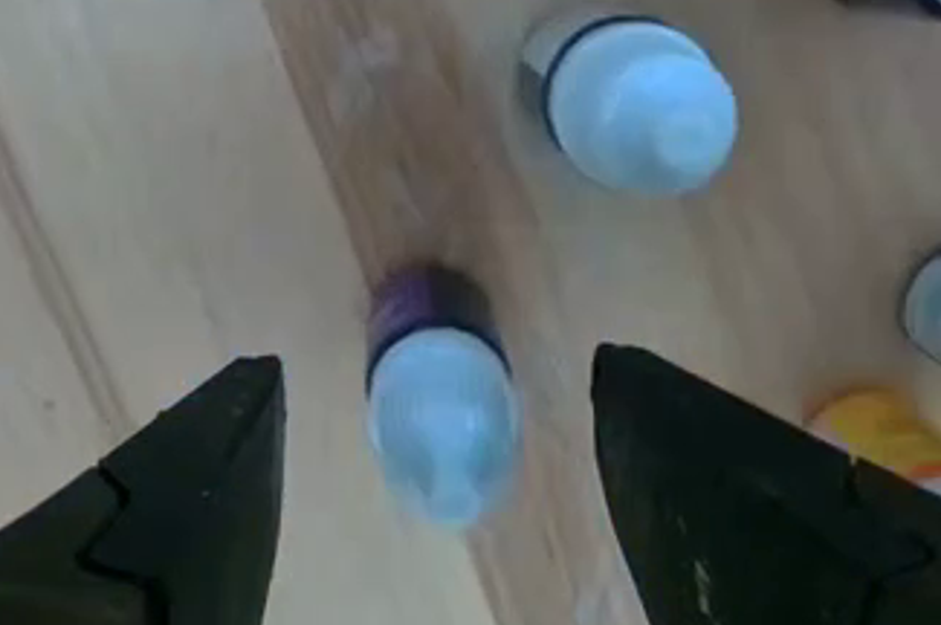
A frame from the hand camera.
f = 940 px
**Question:** State the distance between the gripper fingertips and the purple bottle at column 432, row 400.
**Answer:** 0.7 centimetres.

